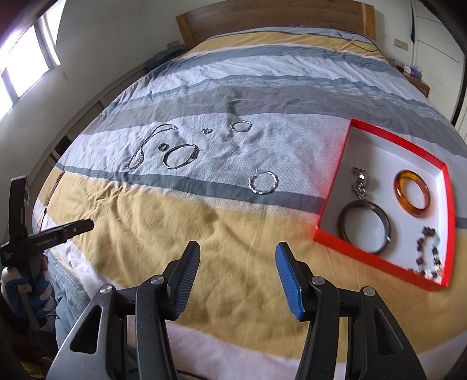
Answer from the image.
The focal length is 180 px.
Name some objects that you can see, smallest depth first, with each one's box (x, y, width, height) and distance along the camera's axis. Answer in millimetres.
1. dark bangle bracelet: [337, 200, 54, 55]; 183 mm
2. silver ring: [163, 144, 37, 26]; 302 mm
3. silver chain necklace: [126, 123, 51, 47]; 340 mm

